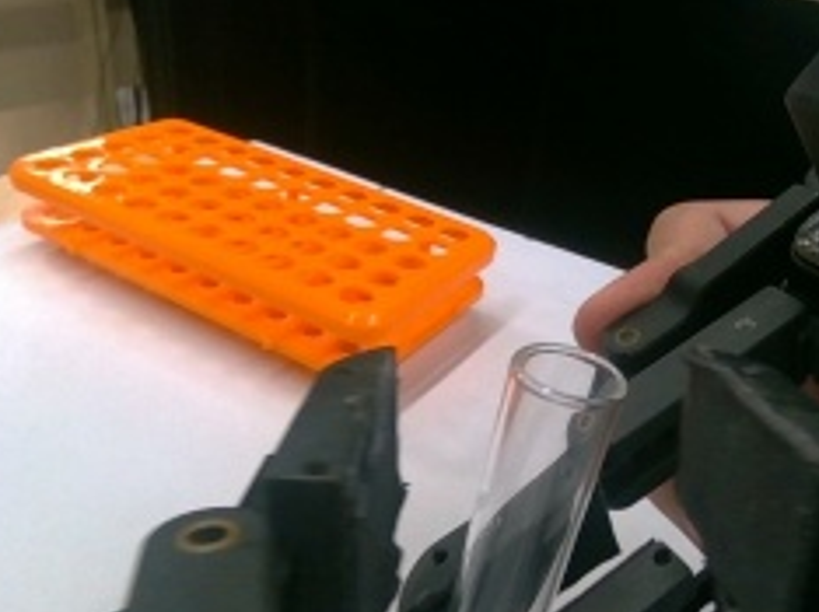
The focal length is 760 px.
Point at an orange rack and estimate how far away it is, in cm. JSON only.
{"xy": [323, 267], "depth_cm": 35.6}
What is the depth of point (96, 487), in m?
0.29
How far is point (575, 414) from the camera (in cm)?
9.9
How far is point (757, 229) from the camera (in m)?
0.15
